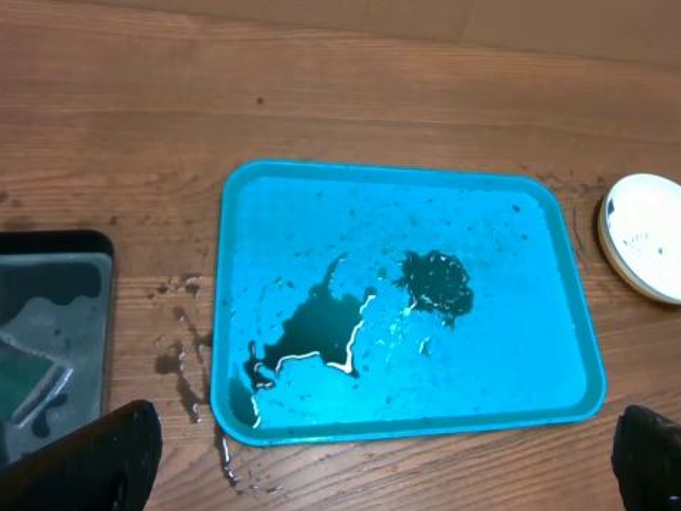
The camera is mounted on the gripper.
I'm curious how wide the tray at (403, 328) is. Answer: roughly 411 millimeters
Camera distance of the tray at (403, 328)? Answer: roughly 496 millimeters
